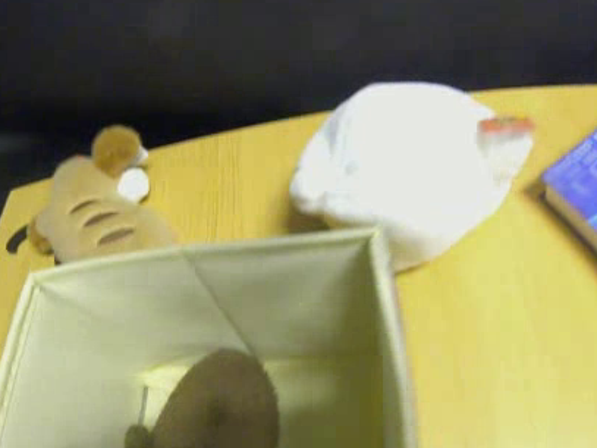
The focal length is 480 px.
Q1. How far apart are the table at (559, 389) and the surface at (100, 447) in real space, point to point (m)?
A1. 0.320

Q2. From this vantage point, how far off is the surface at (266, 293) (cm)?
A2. 25.0

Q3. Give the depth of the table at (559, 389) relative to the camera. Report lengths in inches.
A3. 11.7

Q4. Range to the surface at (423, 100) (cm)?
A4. 33.1

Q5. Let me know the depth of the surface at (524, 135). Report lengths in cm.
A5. 30.1

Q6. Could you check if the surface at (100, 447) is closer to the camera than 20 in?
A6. yes

